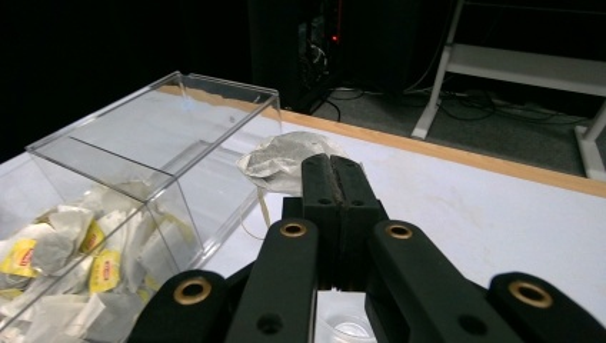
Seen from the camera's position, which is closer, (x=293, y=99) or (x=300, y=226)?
(x=300, y=226)

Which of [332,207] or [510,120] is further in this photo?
[510,120]

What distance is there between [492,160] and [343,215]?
43.4cm

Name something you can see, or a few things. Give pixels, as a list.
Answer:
- crumpled tea bag [285, 162]

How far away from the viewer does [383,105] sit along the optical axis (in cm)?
188.1

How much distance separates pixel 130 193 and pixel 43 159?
12.8 centimetres

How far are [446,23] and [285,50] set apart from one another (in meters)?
0.853

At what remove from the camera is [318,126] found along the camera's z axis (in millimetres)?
501

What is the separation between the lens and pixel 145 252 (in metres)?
0.240

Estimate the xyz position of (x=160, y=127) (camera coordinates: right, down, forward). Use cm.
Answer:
(-18.1, -5.5, 39.5)

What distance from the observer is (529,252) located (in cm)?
30.3

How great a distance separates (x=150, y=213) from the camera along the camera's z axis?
0.226 m

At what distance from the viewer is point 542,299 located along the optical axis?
0.180 feet

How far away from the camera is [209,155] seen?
0.869 ft

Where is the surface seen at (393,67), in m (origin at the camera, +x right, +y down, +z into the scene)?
(0.476, -0.540, 1.619)

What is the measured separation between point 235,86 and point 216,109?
5.6cm

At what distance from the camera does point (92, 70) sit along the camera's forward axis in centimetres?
101.1

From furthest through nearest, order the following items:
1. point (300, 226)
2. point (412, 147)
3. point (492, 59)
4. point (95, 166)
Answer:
point (492, 59)
point (412, 147)
point (95, 166)
point (300, 226)
